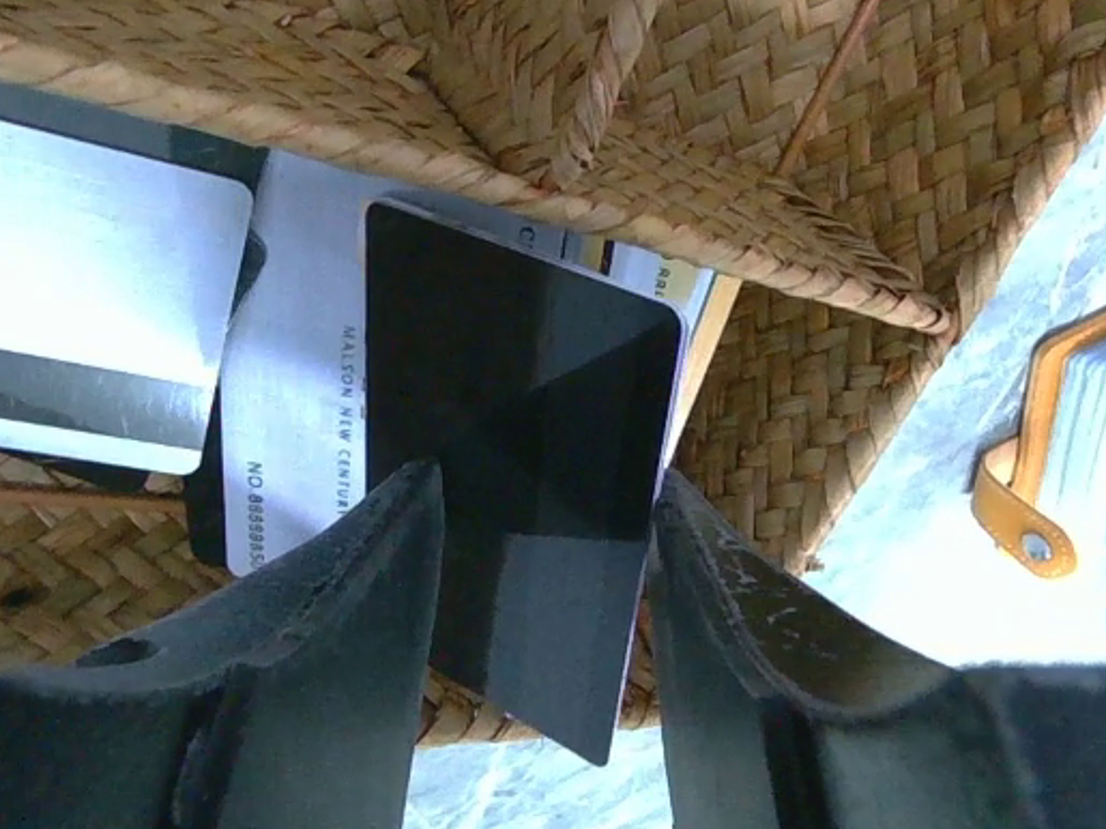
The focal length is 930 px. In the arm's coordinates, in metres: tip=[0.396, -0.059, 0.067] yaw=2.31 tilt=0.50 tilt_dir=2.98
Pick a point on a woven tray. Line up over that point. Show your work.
Woven tray: at (525, 33)
Spot straight below the gripper: (543, 481)
Offset right in the image ≈ 0.004 m
Offset up in the image ≈ 0.067 m
Image right, in the arm's axes = (cos(yaw), sin(yaw)) = (cos(2.31), sin(2.31)) = (-0.674, 0.739)
Image up, in the arm's axes = (-sin(yaw), cos(yaw)) = (-0.739, -0.674)
Move = offset right * image right + offset up * image up = 0.004 * (-0.674, 0.739) + 0.067 * (-0.739, -0.674) = (-0.052, -0.042) m
Goal = tip + move = (0.396, -0.059) + (-0.052, -0.042) = (0.344, -0.101) m
Length of the move = sqrt((-0.052)^2 + (-0.042)^2) = 0.067 m
Lined up before the move (within 0.02 m)? 0.067 >= 0.02, so no
